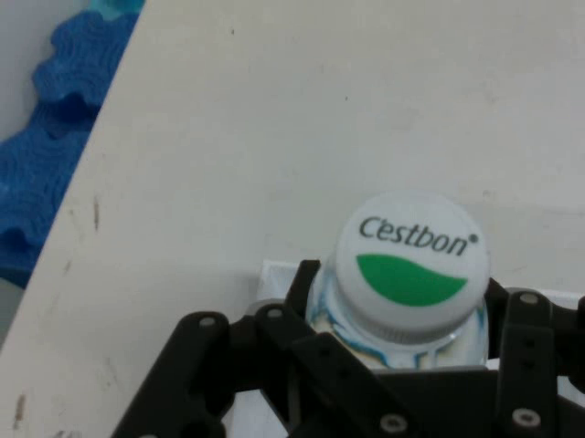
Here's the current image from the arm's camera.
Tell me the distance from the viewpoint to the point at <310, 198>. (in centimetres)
I'd estimate 42.1 cm.

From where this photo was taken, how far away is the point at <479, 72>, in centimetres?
44.9 cm or so.

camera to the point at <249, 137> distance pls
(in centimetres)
That's 45.1 cm.

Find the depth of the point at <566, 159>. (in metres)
Somewhere near 0.407 m.

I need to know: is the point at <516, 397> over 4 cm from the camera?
Yes

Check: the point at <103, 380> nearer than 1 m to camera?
Yes

